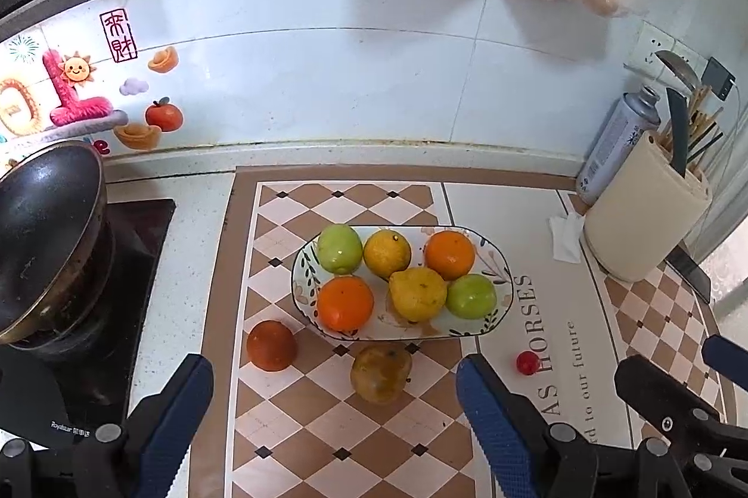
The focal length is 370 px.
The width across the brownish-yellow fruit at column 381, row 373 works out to 2 inches.
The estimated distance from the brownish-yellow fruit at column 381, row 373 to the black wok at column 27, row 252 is 21 inches.
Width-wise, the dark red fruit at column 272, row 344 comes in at 2 inches.
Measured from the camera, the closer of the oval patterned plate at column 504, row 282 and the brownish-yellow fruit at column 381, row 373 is the brownish-yellow fruit.
